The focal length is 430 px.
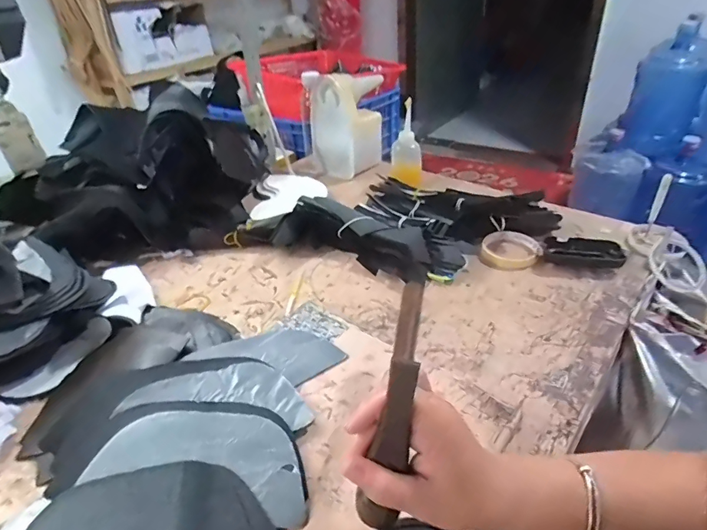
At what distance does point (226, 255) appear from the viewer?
0.719m

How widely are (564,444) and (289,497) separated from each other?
0.262m

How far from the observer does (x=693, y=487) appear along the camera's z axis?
305mm

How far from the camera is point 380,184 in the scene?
82.0 centimetres

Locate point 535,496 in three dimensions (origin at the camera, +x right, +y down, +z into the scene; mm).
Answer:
(125, 158, 296)

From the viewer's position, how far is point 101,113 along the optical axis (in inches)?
30.53

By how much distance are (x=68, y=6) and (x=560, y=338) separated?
2.116 meters

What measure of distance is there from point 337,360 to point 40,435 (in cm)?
30.4

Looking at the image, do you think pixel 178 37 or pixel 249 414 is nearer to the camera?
pixel 249 414

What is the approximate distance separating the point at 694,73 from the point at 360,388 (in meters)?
1.652

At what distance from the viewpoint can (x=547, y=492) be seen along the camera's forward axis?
0.299 m

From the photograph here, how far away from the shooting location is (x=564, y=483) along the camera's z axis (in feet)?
0.999

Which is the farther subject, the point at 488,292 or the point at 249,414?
the point at 488,292

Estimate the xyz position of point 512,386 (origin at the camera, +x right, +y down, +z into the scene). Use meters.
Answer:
(0.173, 0.132, 0.473)

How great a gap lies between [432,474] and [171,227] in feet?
2.024

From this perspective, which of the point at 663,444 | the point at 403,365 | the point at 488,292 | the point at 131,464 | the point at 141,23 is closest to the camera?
the point at 403,365

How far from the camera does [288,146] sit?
1.081 meters

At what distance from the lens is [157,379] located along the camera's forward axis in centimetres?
44.6

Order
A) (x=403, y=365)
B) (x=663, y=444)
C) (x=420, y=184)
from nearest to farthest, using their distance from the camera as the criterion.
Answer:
(x=403, y=365) → (x=663, y=444) → (x=420, y=184)

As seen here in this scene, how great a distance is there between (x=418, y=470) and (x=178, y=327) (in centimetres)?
34.9

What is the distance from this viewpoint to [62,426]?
0.422 meters

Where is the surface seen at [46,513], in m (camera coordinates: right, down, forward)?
(-0.255, 0.207, 0.360)

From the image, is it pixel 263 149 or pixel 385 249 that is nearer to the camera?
pixel 385 249
